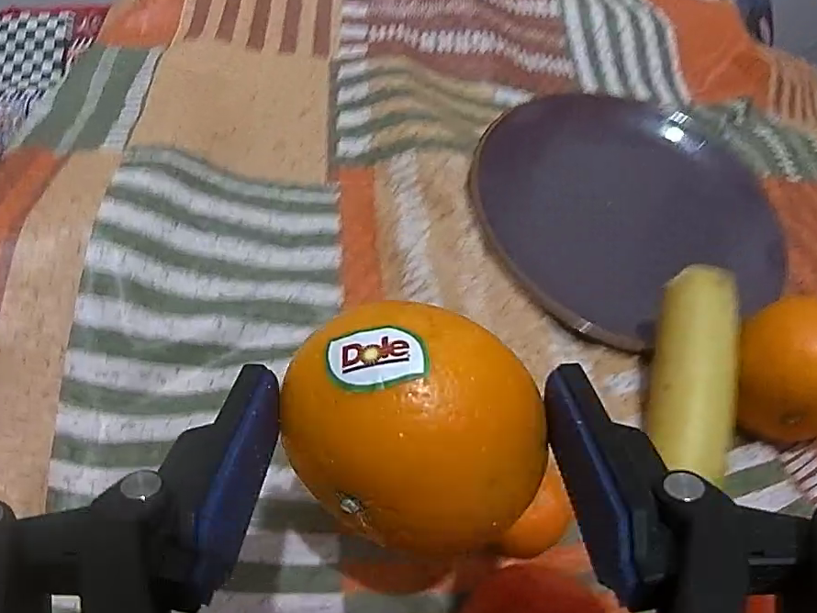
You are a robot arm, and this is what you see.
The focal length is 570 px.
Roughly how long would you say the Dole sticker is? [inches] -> About 0.7 inches
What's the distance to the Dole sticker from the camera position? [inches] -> About 4.0 inches
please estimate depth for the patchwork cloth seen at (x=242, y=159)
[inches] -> About 12.1 inches
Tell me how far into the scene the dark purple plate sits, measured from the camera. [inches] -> About 12.2 inches
